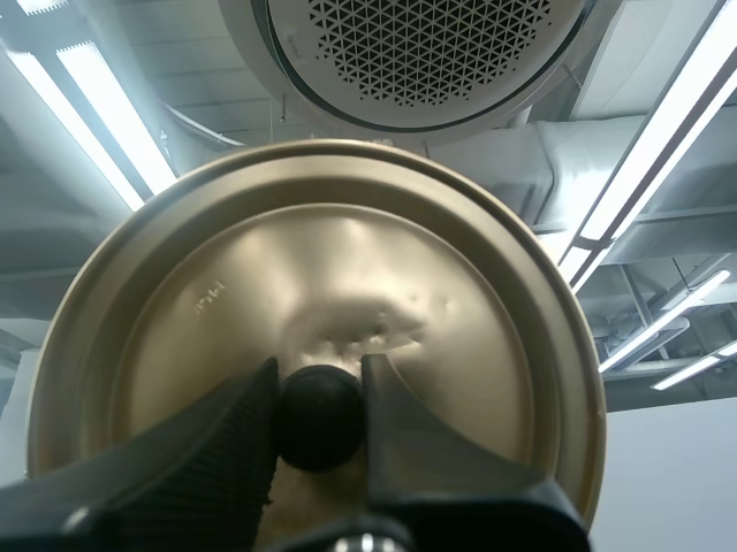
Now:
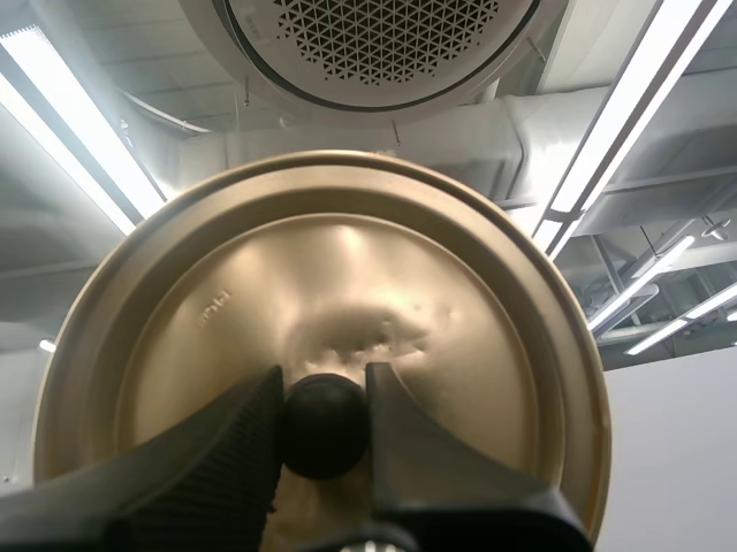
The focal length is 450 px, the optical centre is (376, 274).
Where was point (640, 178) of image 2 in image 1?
[674, 209]
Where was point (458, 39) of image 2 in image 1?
[494, 64]
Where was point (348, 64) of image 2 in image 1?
[383, 86]
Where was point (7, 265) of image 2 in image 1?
[44, 264]
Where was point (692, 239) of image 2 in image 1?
[727, 274]
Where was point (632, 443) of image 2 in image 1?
[665, 487]
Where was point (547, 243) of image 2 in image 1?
[574, 270]
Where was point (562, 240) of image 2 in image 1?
[590, 269]
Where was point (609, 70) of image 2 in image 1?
[646, 99]
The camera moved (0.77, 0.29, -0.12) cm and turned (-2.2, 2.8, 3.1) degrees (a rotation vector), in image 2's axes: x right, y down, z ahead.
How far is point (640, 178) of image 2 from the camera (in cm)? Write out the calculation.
Match in image 1: (674, 209)
Lens distortion: small
Without the rotation = (674, 209) rotated by (2.2, -2.8, -3.1) degrees = (641, 178)
Parallax in x = 641 − 640 = 1 px, too small to triangulate
Depth by eye ≈ 214.6 cm
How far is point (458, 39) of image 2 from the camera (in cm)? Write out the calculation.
Match in image 1: (494, 64)
Lens distortion: small
Without the rotation = (494, 64) rotated by (2.2, -2.8, -3.1) degrees = (461, 39)
Parallax in x = 461 − 458 = 3 px, too small to triangulate
Depth by eye ≈ 112.5 cm
